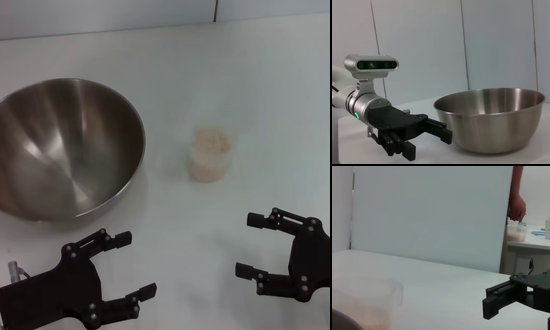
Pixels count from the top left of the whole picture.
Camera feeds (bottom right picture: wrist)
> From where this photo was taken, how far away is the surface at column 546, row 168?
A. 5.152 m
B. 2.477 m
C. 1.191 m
B.
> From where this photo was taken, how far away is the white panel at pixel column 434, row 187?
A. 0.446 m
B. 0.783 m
B.
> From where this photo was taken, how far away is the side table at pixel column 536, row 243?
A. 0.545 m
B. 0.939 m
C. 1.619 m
C.
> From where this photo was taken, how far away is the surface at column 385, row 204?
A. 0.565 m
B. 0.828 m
B.
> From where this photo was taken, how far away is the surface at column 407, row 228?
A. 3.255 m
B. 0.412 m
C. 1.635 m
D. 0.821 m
D.
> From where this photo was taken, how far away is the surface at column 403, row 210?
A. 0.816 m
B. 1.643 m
A.
